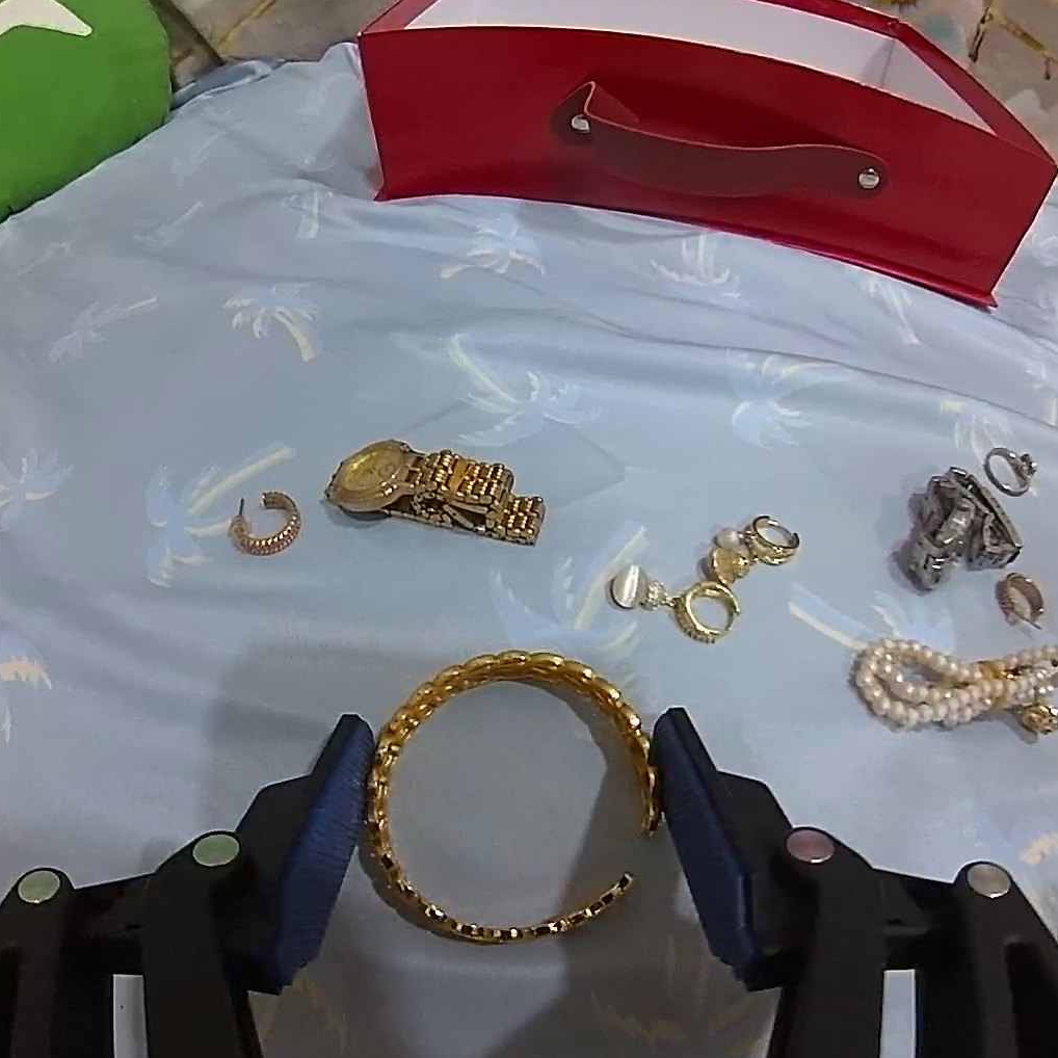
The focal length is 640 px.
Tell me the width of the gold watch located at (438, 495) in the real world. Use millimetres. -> ~19 millimetres
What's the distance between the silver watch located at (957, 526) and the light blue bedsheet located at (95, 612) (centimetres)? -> ~22.9 centimetres
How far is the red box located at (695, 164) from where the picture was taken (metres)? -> ~0.204 metres
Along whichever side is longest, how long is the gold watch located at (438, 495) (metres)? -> ~0.055 metres
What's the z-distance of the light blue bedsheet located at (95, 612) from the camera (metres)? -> ~0.140 metres
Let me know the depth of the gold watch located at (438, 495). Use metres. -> ~0.151 metres
